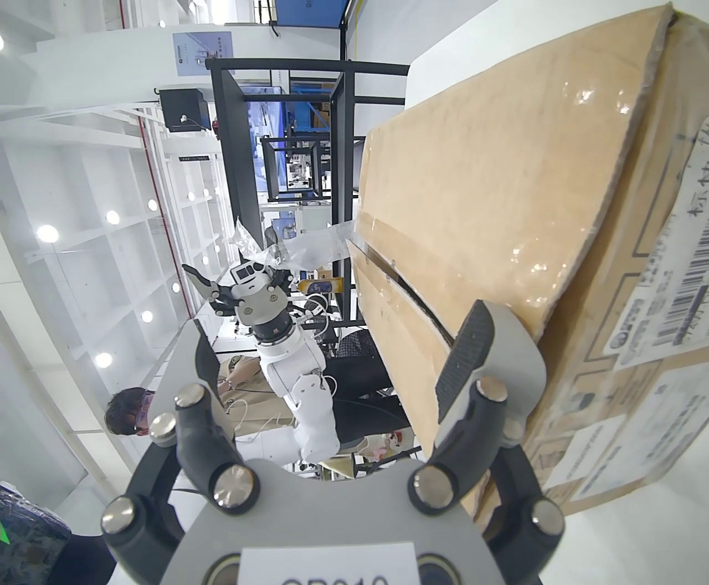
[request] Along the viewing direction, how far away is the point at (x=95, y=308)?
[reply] 3.57 metres
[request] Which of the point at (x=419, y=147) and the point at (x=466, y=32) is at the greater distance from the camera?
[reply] the point at (x=466, y=32)
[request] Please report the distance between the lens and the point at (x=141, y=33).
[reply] 2.59 metres
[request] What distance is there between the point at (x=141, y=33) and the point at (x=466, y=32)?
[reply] 4.17 metres
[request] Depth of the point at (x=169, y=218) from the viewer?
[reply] 4.60 metres
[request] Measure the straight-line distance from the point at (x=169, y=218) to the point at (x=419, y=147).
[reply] 5.55 metres
